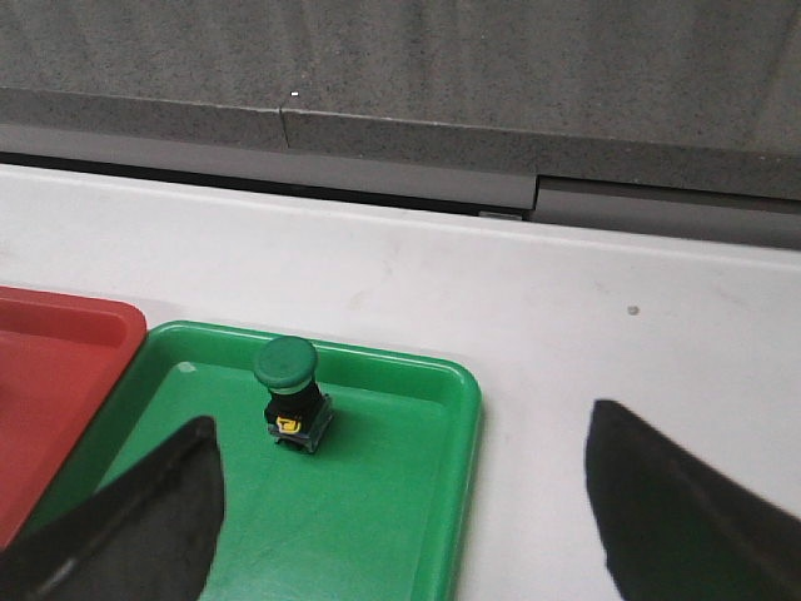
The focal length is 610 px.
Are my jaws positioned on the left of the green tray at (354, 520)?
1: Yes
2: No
2
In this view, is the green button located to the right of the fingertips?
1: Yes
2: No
2
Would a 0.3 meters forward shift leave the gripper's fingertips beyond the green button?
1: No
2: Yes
2
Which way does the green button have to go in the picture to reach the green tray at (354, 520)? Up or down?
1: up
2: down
2
